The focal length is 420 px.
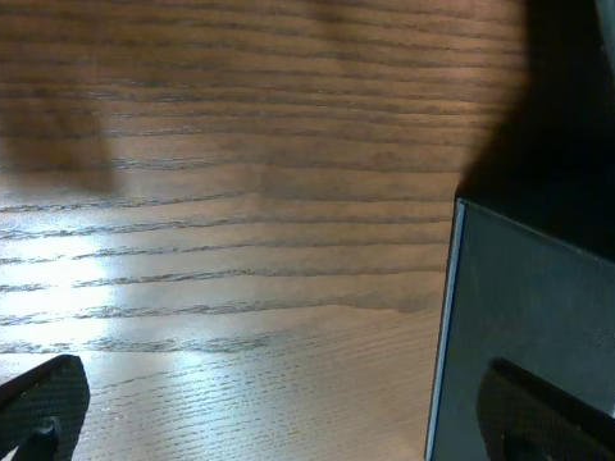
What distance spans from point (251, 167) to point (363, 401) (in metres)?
0.143

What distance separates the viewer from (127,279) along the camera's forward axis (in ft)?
0.472

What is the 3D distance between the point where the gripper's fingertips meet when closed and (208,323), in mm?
76

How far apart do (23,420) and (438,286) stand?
0.585ft

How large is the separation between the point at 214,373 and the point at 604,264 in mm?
146

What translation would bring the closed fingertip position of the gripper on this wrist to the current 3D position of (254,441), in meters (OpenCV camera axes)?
(-0.018, 0.069, 0.106)

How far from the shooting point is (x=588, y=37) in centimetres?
18.3

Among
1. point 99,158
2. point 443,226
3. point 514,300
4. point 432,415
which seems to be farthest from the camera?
point 432,415

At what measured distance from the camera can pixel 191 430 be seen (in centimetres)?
18.3

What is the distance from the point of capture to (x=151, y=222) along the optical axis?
139 millimetres

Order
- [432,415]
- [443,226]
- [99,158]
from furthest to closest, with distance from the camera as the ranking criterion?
[432,415] > [443,226] > [99,158]

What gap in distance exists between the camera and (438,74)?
0.529 ft

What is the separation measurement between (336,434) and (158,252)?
14.5cm

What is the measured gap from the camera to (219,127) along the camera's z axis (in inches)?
5.36

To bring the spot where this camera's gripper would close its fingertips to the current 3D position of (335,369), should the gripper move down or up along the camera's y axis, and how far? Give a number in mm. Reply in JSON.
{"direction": "down", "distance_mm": 33}

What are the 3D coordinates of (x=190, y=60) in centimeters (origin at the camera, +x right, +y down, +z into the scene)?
(-3.6, -5.2, 12.5)

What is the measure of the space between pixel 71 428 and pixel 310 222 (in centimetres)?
10.5

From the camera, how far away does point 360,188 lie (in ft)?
0.549

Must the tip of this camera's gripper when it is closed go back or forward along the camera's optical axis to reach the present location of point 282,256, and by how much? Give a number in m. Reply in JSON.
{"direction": "forward", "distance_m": 0.071}

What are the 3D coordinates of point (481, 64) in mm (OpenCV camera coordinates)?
(67, -65, 167)

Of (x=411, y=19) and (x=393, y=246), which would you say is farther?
(x=393, y=246)

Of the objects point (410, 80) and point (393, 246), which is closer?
point (410, 80)

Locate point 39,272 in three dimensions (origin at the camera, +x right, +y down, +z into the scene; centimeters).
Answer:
(-8.9, 1.4, 13.1)

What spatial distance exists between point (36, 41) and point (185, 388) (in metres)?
0.137

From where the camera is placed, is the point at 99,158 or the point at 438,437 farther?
the point at 438,437

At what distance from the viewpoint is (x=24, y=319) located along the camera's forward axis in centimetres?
13.5

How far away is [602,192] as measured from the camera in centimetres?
17.5
